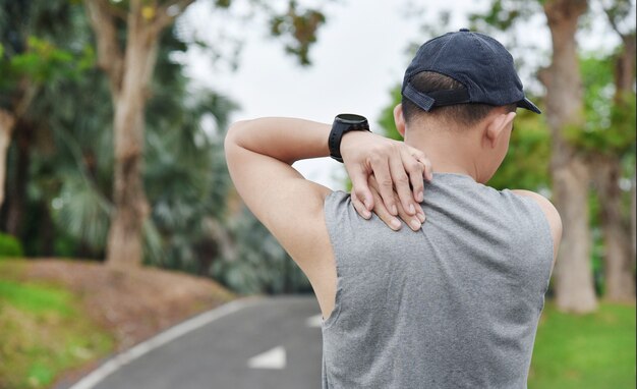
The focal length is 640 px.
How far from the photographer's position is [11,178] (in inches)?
636

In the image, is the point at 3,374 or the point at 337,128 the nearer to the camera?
the point at 337,128

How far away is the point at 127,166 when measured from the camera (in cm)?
1243

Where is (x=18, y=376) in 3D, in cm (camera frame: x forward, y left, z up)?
(738, 348, -211)

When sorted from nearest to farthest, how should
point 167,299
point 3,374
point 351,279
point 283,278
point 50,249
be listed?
point 351,279 < point 3,374 < point 167,299 < point 50,249 < point 283,278

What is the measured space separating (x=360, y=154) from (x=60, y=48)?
1443cm

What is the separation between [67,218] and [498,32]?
10.7m

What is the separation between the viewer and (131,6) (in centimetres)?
1177

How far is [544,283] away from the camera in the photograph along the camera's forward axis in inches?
47.1

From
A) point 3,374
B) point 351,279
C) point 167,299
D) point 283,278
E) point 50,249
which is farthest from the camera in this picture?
point 283,278

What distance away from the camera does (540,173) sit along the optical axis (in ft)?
57.8

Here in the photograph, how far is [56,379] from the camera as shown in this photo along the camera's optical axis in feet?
25.1

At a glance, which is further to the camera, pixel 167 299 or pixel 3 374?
pixel 167 299

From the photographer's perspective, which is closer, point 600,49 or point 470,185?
point 470,185

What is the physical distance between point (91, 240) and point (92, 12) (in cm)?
542

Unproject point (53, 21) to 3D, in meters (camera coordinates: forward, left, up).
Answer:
(14.51, 6.05, 3.94)

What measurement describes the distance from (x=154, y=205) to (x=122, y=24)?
8.23 metres

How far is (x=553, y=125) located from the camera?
12195 millimetres

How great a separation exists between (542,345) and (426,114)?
9.21m

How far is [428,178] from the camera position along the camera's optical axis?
1167 mm

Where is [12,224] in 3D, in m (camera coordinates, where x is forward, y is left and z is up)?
(16.36, 7.87, -0.77)

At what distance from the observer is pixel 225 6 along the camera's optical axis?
10578mm

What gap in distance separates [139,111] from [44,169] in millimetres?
6262
